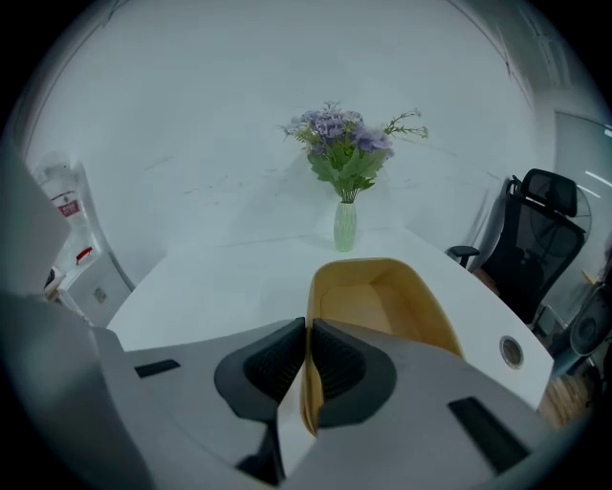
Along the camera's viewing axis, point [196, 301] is 24.3 centimeters out.
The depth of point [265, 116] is 28.0 centimeters.
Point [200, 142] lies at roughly 27.8 centimeters from the camera.
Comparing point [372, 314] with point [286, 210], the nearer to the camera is point [372, 314].
